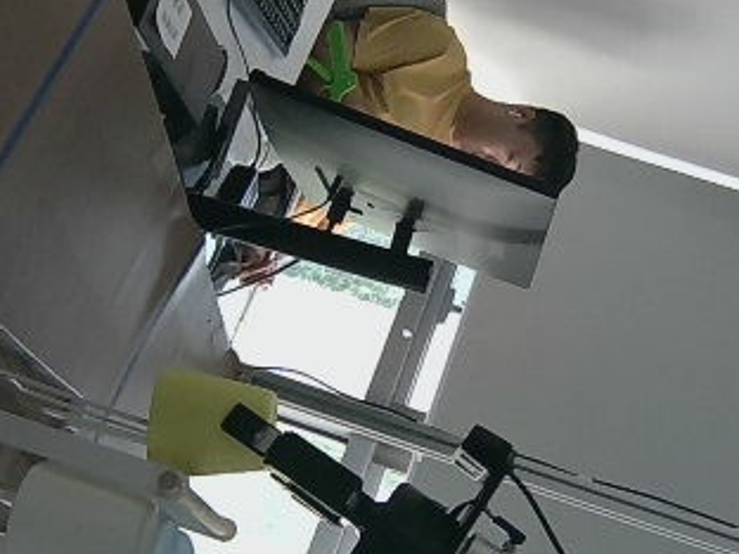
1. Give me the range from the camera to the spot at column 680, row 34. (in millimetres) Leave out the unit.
2490
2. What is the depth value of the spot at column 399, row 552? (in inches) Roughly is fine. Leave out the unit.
27
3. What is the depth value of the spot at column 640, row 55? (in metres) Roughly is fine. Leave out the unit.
2.60
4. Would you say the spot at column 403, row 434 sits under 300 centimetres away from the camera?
Yes.
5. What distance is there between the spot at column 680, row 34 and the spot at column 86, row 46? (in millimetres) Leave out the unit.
1966
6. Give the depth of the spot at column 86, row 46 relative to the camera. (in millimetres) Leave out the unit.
785
